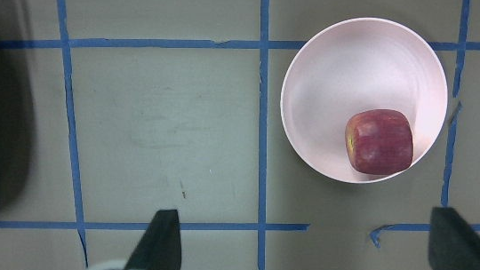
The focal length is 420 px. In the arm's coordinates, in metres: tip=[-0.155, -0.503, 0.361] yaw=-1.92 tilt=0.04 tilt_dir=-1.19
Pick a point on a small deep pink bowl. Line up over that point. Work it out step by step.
Small deep pink bowl: at (364, 64)
Where the gripper would land: (281, 101)
Offset right in the picture ~ 0.100 m
Offset up in the picture ~ 0.040 m
Picture right, in the arm's axes = (cos(yaw), sin(yaw)) = (cos(-1.92), sin(-1.92)) = (-0.342, -0.940)
Picture up, in the arm's axes = (-sin(yaw), cos(yaw)) = (0.940, -0.342)
Move = offset right * picture right + offset up * picture up = 0.100 * (-0.342, -0.940) + 0.040 * (0.940, -0.342) = (0.003, -0.108) m
Goal = tip + move = (-0.155, -0.503) + (0.003, -0.108) = (-0.152, -0.611) m
Length of the move = sqrt(0.003**2 + (-0.108)**2) = 0.108 m
Already lined up (within 0.02 m)? 0.108 >= 0.02, so no
